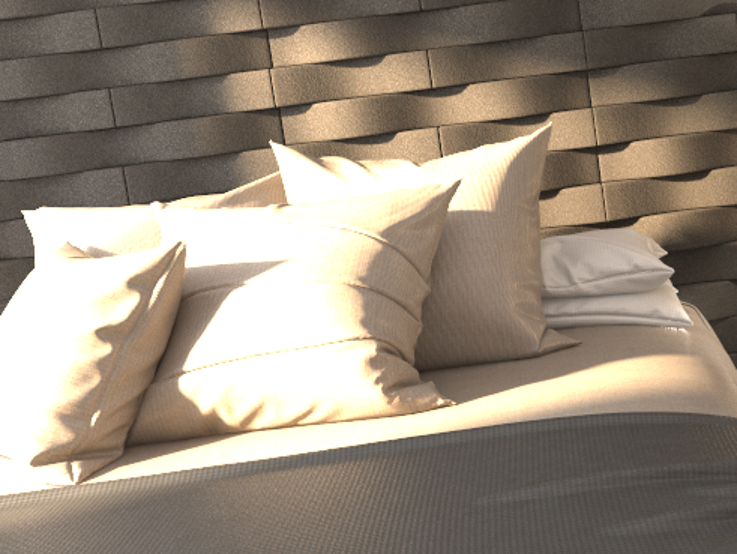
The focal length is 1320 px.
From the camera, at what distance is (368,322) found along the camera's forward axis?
248 centimetres

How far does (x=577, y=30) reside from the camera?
338 centimetres

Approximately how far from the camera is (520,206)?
112 inches

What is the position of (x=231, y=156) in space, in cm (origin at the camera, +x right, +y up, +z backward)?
(-34, 31, -352)

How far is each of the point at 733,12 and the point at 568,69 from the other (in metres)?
0.46

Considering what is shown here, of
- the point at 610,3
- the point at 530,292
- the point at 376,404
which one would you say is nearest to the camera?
the point at 376,404

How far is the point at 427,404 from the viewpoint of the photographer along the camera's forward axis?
2462 millimetres

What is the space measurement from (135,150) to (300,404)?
131cm

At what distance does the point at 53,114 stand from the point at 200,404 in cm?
132

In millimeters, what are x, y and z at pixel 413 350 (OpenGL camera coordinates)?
(87, -141, -2579)

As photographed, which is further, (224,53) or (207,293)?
(224,53)

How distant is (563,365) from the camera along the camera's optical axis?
264cm

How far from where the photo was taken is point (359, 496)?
6.50 feet

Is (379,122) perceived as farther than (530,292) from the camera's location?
Yes

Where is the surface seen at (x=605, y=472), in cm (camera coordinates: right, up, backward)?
(33, -28, -186)

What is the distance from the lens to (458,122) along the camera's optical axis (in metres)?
3.44

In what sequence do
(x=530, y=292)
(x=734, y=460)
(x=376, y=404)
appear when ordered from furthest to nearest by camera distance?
(x=530, y=292), (x=376, y=404), (x=734, y=460)

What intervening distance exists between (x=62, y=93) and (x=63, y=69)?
0.20ft

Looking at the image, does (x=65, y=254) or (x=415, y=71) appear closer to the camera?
(x=65, y=254)

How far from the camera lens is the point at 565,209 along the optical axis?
3.43 m

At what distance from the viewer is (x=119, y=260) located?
253cm

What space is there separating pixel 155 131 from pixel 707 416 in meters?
1.88

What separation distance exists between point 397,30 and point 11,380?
1.40 meters
